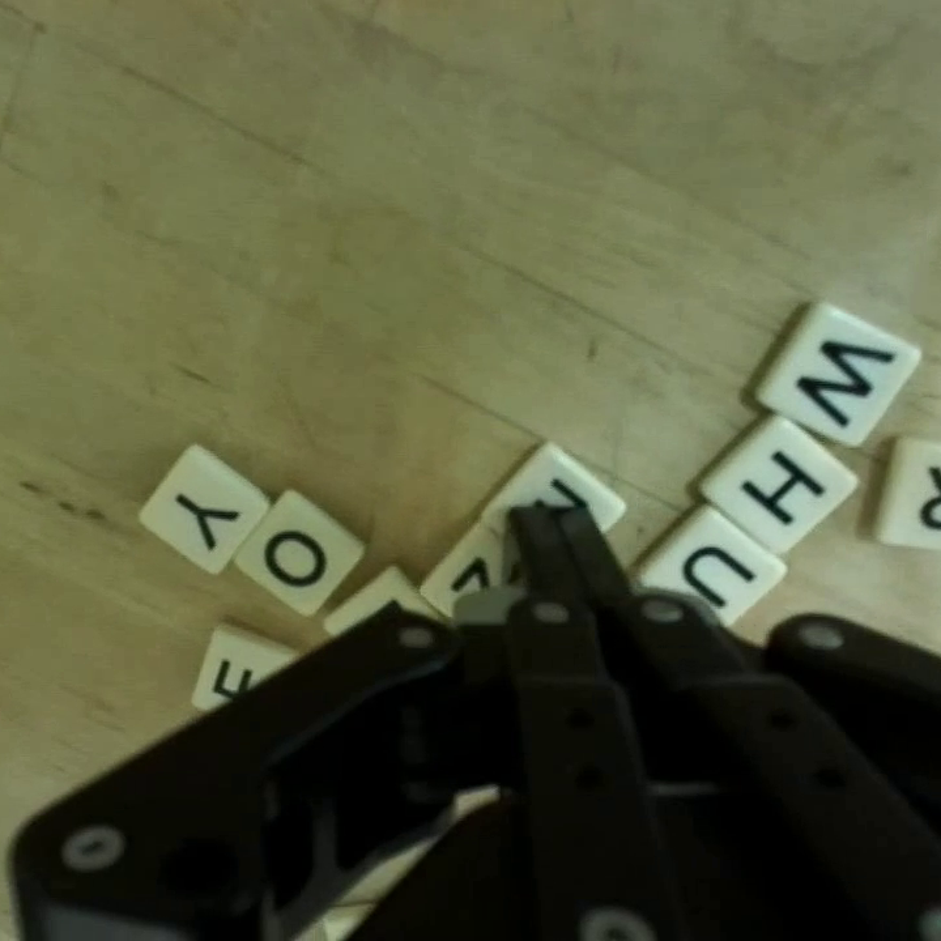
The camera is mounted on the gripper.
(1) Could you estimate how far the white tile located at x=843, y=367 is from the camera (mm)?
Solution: 154 millimeters
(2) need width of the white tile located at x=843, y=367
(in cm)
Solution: 2.0 centimeters
